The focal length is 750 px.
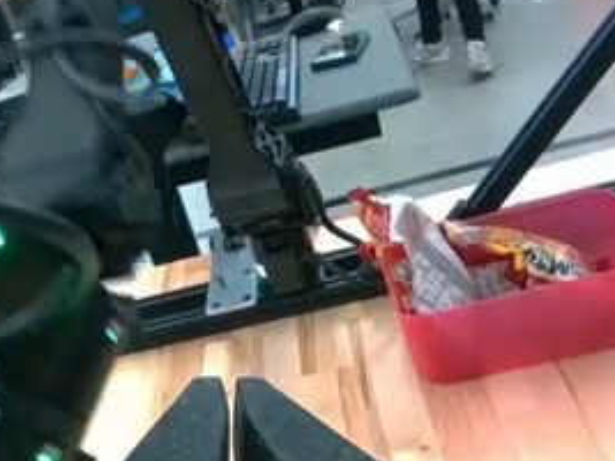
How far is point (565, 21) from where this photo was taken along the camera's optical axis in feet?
13.836

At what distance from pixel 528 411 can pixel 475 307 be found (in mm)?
76

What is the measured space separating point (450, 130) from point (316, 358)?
2793 mm

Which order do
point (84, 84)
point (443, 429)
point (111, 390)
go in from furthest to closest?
point (111, 390) → point (443, 429) → point (84, 84)

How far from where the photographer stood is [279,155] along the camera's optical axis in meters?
0.638

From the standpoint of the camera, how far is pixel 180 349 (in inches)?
27.27

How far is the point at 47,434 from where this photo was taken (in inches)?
10.67

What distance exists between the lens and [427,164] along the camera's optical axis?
3066mm

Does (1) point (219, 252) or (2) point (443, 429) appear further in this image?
(1) point (219, 252)

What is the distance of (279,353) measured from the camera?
652 mm

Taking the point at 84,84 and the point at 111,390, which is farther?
the point at 111,390

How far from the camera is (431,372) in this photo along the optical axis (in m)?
0.565

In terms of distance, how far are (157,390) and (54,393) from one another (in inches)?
14.74

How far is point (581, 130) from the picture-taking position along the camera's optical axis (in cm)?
287.2

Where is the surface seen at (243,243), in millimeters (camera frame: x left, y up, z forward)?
(71, -14, 795)

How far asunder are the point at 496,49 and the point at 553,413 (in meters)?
3.849

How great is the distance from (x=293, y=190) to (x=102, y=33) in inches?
11.80

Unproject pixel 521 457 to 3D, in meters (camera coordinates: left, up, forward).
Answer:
(-0.130, -0.143, 0.491)

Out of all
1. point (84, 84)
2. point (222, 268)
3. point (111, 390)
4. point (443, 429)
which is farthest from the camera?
point (222, 268)

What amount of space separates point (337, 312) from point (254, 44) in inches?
30.82

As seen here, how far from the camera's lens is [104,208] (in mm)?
307

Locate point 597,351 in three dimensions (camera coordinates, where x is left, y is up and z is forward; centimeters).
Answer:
(-19.8, -8.6, 56.5)

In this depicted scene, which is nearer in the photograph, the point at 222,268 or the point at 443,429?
the point at 443,429
